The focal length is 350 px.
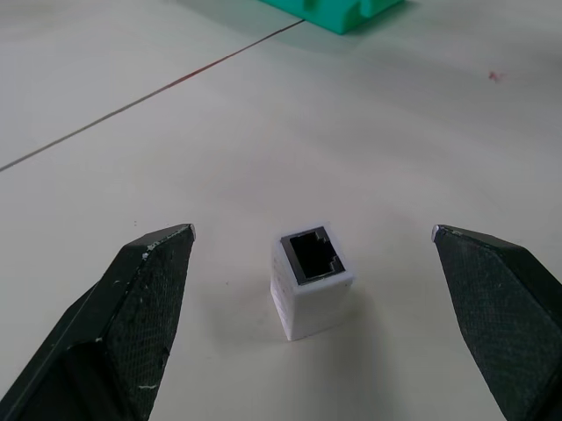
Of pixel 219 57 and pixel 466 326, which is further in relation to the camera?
pixel 219 57

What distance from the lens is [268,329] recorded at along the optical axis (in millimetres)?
125

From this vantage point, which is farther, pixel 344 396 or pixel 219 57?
pixel 219 57

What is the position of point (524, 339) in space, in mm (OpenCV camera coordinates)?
(46, 24, 65)

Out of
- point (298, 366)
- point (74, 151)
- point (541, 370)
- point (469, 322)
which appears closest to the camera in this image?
point (541, 370)

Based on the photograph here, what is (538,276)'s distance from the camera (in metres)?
0.066

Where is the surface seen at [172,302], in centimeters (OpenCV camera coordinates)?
(-2.6, 2.2, 8.3)

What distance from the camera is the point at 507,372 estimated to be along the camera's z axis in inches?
2.73

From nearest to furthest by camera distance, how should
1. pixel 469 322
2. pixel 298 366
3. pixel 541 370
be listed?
pixel 541 370 → pixel 469 322 → pixel 298 366

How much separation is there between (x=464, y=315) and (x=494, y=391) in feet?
0.061

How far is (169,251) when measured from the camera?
81 mm

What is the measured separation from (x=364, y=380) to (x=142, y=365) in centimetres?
7.9

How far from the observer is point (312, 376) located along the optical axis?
0.115 meters

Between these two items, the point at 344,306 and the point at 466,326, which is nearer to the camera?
the point at 466,326

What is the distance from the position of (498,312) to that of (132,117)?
18.9 centimetres

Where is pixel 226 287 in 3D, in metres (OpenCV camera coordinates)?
(-0.021, 0.028, 0.131)

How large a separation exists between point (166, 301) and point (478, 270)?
0.235ft

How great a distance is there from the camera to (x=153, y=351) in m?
0.071

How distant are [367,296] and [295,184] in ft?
0.199

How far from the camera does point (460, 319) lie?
90 mm

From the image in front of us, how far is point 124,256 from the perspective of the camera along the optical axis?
7.3 centimetres

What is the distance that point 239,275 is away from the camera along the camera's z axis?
0.438 feet

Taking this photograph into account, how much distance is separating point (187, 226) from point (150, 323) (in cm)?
3.5
